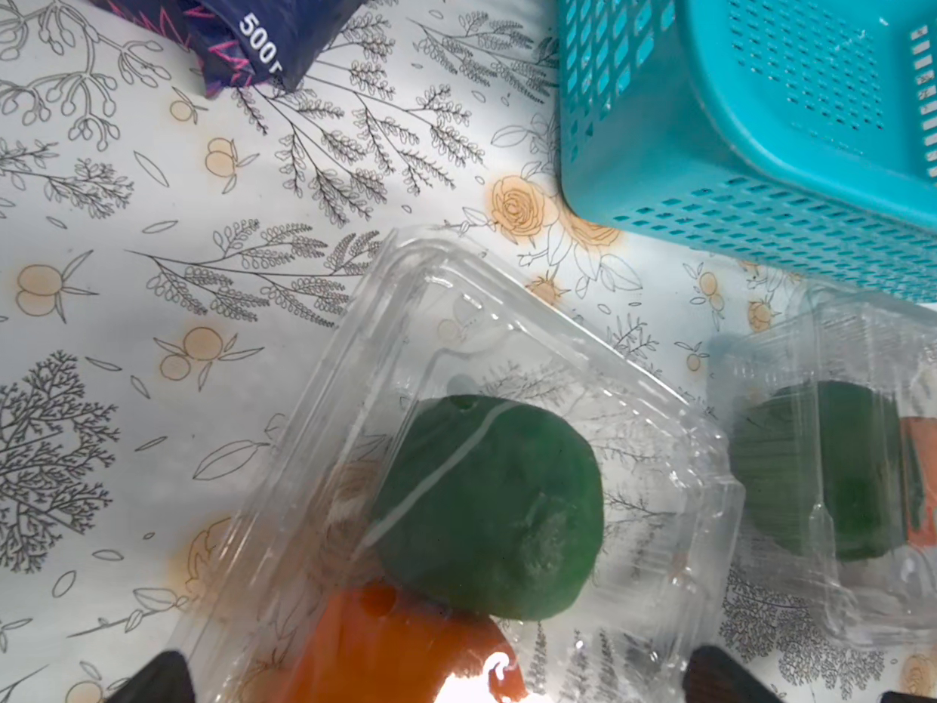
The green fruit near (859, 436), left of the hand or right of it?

Confirmed: right.

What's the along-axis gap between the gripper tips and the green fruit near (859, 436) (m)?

The green fruit near (859, 436): 0.118 m.

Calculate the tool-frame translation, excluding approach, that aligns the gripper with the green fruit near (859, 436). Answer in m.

It's 0.178 m right and 0.027 m down.

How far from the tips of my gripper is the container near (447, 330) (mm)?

It's 128 mm.

